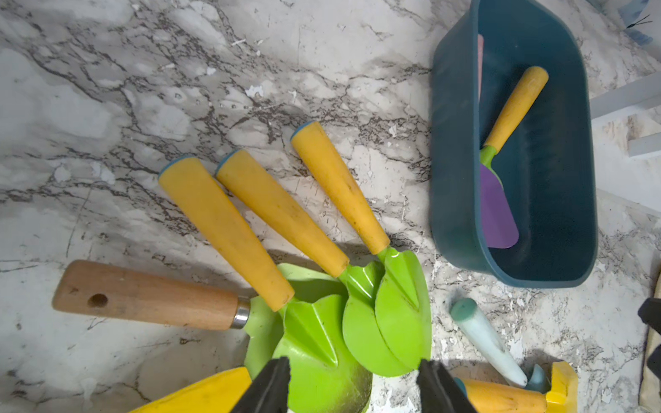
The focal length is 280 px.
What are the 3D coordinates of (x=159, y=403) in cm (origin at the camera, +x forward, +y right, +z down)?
(15.0, -8.7, 9.4)

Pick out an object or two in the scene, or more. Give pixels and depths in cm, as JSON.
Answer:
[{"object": "dark teal storage box", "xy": [557, 201], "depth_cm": 27.9}]

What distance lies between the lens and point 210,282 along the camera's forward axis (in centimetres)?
18.9

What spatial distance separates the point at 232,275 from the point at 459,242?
0.168 metres

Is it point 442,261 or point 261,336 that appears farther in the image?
point 442,261

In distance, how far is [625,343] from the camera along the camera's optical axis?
14.46 inches

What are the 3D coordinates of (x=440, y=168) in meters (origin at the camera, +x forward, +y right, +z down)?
(0.242, 0.097, -0.031)

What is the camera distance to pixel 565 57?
280 mm

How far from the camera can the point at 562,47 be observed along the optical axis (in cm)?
27.8

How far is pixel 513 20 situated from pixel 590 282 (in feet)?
1.066

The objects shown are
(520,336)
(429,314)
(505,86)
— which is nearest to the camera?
(429,314)

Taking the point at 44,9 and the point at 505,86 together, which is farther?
the point at 505,86

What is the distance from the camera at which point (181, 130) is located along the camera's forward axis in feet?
0.637

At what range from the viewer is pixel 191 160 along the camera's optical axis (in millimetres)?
173

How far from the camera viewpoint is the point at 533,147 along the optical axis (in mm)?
306

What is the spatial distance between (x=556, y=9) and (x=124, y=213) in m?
0.565

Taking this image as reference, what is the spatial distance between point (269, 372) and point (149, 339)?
5.02 inches

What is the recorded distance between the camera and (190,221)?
0.621 feet
